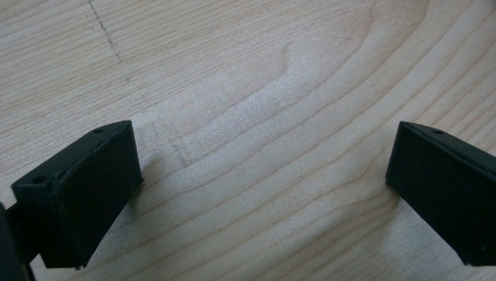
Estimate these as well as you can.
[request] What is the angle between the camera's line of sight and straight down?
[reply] 22 degrees
